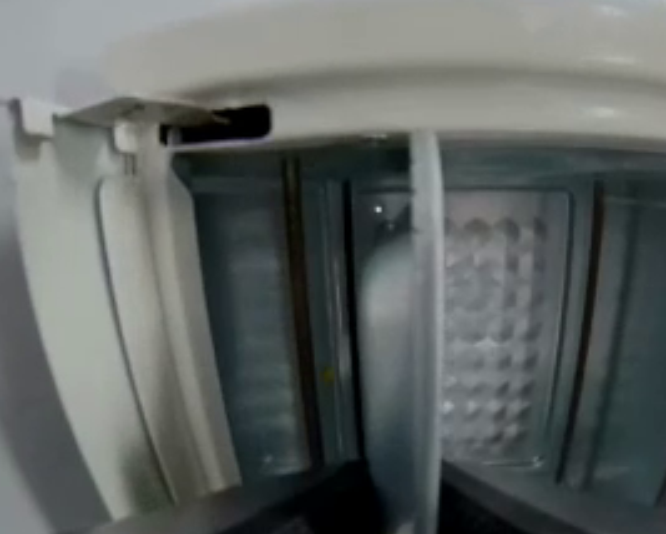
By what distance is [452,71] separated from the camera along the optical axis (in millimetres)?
59

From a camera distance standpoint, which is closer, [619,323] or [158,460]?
[158,460]

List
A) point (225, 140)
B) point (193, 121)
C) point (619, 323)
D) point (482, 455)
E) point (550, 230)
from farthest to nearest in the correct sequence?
point (482, 455)
point (550, 230)
point (619, 323)
point (225, 140)
point (193, 121)

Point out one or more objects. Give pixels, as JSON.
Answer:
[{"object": "thin grey metal baking tray", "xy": [420, 320]}]

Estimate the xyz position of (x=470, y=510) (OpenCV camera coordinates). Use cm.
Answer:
(2.8, 5.1, 6.6)

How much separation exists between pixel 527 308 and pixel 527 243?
58 millimetres

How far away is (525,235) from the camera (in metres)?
0.287

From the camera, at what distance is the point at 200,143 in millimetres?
86

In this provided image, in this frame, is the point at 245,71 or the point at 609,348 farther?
the point at 609,348

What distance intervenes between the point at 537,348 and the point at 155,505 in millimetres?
321

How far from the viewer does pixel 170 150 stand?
0.259 ft

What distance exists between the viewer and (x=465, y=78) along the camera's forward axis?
0.060 m

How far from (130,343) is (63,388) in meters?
0.018

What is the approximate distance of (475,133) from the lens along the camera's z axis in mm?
73

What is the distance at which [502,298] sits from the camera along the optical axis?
0.987ft

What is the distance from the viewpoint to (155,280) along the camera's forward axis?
0.265ft

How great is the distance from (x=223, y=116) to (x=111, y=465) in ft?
0.269

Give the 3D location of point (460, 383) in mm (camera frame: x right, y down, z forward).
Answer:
(117, 109, 326)
